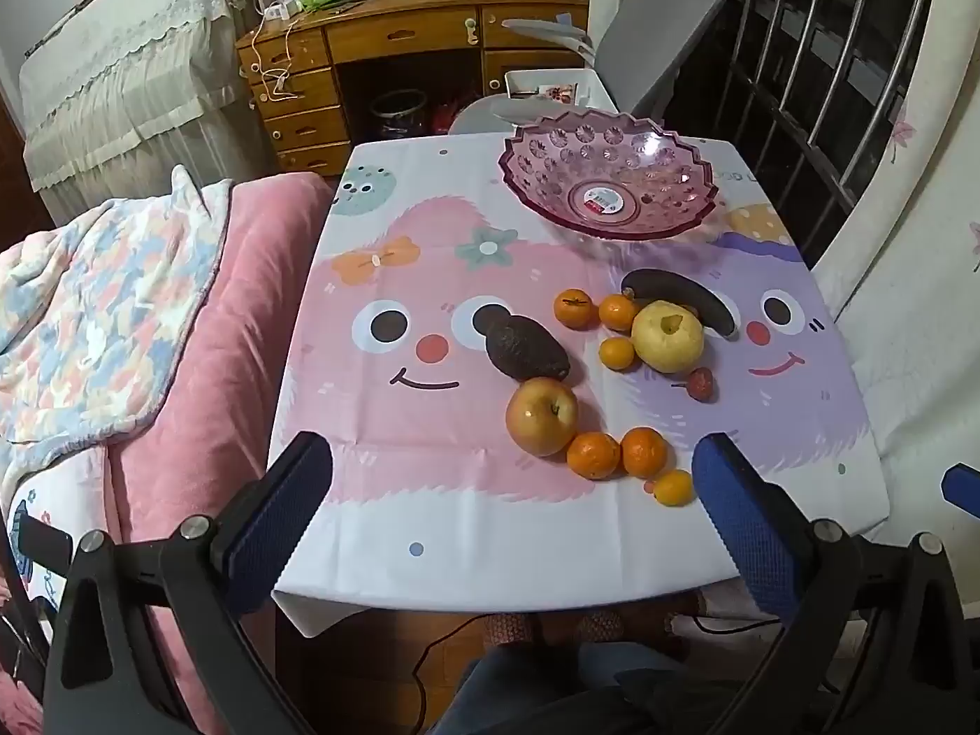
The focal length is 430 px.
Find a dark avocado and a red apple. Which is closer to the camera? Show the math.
Dark avocado: at (523, 350), depth ≈ 38.1 cm
Red apple: at (542, 413), depth ≈ 34.0 cm
Compare the depths: 34.0 < 38.1
Closer: red apple
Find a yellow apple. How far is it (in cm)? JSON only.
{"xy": [667, 334], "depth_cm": 38.5}
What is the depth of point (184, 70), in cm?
95.1
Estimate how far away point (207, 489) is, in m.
0.478
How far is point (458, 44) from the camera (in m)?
1.132
